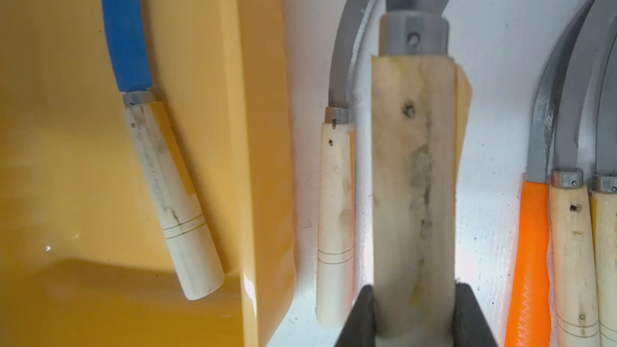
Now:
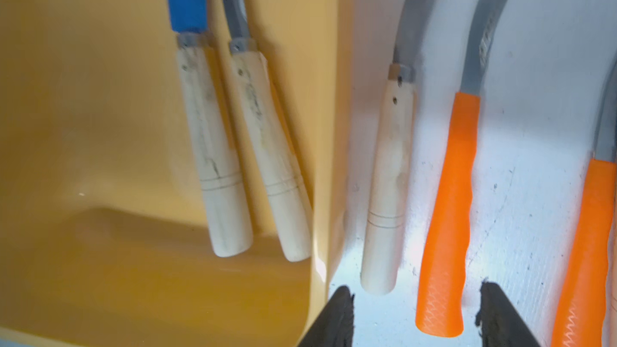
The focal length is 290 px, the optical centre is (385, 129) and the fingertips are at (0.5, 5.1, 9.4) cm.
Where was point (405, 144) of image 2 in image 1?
[346, 183]
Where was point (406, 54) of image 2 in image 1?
[340, 95]
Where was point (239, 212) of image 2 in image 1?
[204, 254]
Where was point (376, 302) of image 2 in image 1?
[329, 335]
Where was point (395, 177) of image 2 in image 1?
[337, 214]
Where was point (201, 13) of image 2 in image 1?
[145, 71]
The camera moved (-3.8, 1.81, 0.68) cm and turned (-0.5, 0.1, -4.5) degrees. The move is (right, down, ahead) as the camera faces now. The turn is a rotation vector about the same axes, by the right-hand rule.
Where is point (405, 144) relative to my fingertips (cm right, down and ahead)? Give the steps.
Same point in image 1: (346, 183)
Lens distortion: small
Without the rotation = (346, 183) rotated by (0.5, -0.1, 4.5) degrees = (342, 177)
Disparity in x = 342 - 405 = -63 px
Pixels from centre = 342 - 385 = -43 px
Depth = (focal length * move right - pixels from centre * move ahead) / disparity = (290 * (-3.8) - (-43) * 0.68) / (-63) = (-1102 - (-29.24)) / (-63) = -1072.76 / (-63) = 17.0 cm
Right of the camera = (x - centre x) * depth / focal length = (405 - 385) * 17.0 / 290 = 1.2 cm
Down from the camera = (y - centre y) * depth / focal length = (144 - 129) * 17.0 / 290 = 0.9 cm
From the fingertips = (right, down, depth) - fingertips = (1.2, 0.9, 17.0) - (0.5, 5.1, 9.4) = (0.7, -4.2, 7.6) cm
Between the fingers? no
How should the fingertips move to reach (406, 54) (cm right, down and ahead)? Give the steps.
Same point in image 1: (340, 95)
Lens distortion: small
Without the rotation = (340, 95) rotated by (0.5, -0.1, 4.5) degrees = (342, 89)
Disparity in x = 342 - 406 = -64 px
Pixels from centre = 342 - 385 = -43 px
Depth = (focal length * move right - pixels from centre * move ahead) / disparity = (290 * (-3.8) - (-43) * 0.68) / (-64) = (-1102 - (-29.24)) / (-64) = -1072.76 / (-64) = 16.8 cm
Right of the camera ~ 1.2 cm
Down from the camera ~ -4.1 cm
From the fingertips = (right, down, depth) - fingertips = (1.2, -4.1, 16.8) - (0.5, 5.1, 9.4) = (0.7, -9.2, 7.4) cm
Between the fingers? no
